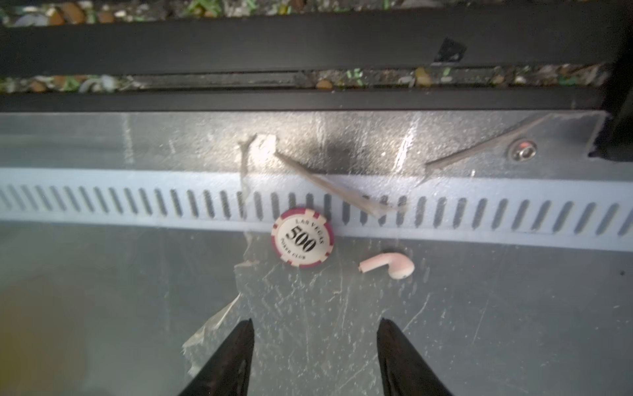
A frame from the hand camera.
What's the distance to the poker chip from the camera position (centimetres)? Roughly is fine.
14
Measured side to side, is the poker chip larger than 2cm?
yes
If I'm looking through this camera, how far away is the grey plate (centimetres)? Roughly is fine.
19
